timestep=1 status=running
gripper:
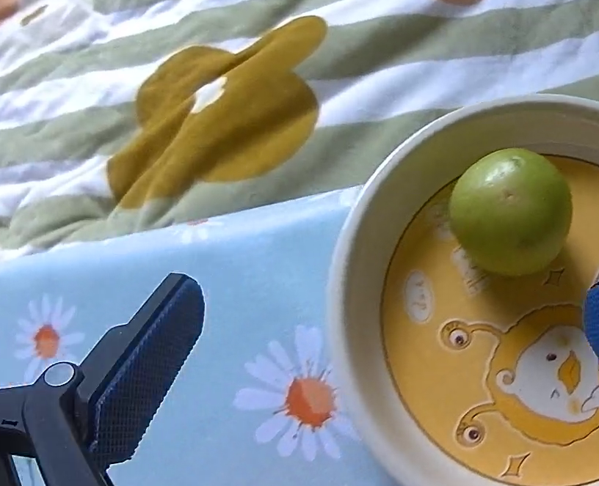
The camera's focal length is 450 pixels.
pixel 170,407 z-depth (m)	0.20
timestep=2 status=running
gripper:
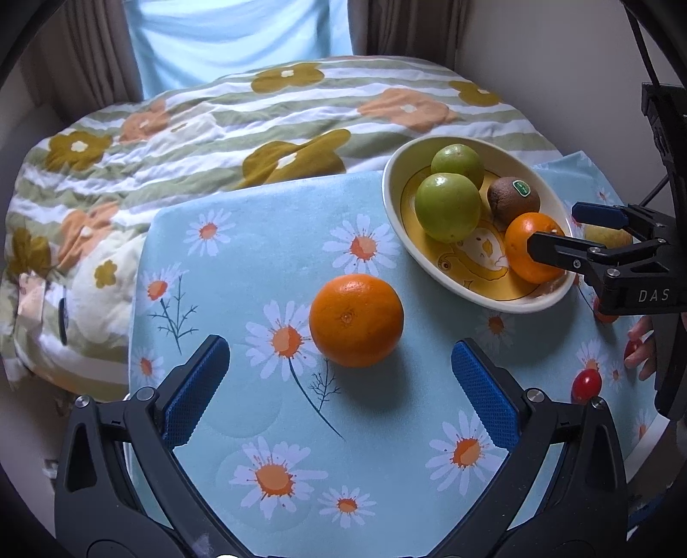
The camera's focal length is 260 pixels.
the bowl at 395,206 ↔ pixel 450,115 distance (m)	0.64
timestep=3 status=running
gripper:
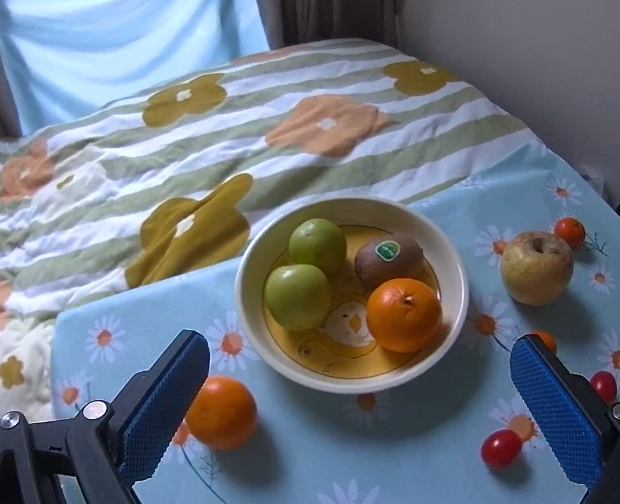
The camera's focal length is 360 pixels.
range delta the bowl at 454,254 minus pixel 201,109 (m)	-0.60
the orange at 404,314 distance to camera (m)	0.25
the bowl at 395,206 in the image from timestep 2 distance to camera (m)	0.21
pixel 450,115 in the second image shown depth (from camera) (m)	0.64
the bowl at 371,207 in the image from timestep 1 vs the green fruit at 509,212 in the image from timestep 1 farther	bowl
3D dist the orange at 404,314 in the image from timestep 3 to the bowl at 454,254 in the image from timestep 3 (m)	0.09
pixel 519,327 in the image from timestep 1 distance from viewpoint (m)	0.18
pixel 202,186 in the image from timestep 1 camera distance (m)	0.44
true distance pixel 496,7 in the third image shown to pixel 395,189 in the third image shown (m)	0.72
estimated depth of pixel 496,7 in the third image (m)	0.78
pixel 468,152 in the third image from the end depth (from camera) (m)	0.20
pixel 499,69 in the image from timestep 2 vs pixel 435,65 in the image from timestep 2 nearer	pixel 499,69 in the image from timestep 2
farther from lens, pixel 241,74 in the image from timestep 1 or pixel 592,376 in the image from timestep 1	pixel 241,74 in the image from timestep 1
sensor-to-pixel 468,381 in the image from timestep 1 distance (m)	0.17
